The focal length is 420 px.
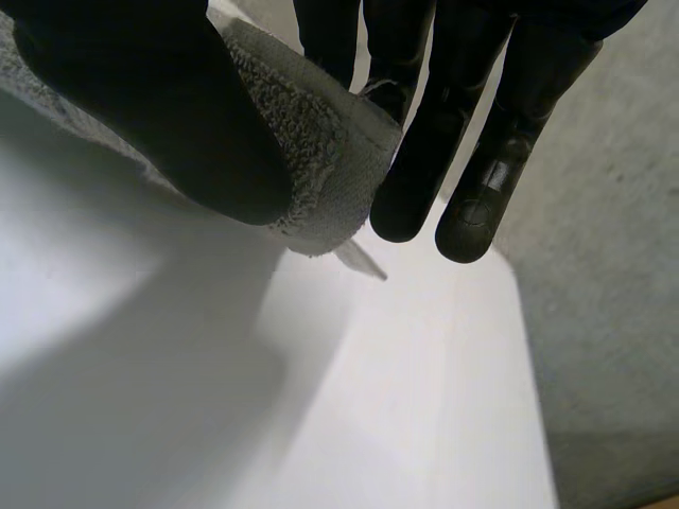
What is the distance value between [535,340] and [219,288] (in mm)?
713

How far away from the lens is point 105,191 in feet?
0.77

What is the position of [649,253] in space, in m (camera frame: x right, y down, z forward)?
(0.501, 0.005, 0.660)

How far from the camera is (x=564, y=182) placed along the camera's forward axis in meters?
0.66

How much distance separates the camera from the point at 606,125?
0.61 meters

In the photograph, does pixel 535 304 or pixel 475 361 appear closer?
pixel 475 361

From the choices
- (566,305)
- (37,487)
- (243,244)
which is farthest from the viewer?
(566,305)

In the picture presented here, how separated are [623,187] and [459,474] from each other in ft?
1.86

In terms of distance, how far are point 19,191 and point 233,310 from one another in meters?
0.12

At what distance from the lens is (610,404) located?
78.3 cm

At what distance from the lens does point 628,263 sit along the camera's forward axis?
2.215 ft

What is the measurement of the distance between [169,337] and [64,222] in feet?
0.25

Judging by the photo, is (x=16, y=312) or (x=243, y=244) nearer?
(x=16, y=312)

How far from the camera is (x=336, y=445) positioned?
21.8 centimetres

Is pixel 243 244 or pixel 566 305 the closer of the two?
pixel 243 244

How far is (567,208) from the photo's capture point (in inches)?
26.39

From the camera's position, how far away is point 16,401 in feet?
0.47

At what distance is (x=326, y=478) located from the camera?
201 millimetres

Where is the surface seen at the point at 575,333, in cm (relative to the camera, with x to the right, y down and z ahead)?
(43.3, 14.9, 74.9)

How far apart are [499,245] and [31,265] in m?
0.69

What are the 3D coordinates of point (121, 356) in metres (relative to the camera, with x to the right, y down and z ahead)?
(-0.091, 0.045, 0.176)

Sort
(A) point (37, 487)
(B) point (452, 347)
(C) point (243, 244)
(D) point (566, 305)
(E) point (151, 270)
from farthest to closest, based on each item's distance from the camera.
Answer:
(D) point (566, 305) > (B) point (452, 347) > (C) point (243, 244) > (E) point (151, 270) > (A) point (37, 487)

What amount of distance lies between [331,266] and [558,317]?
59.0cm
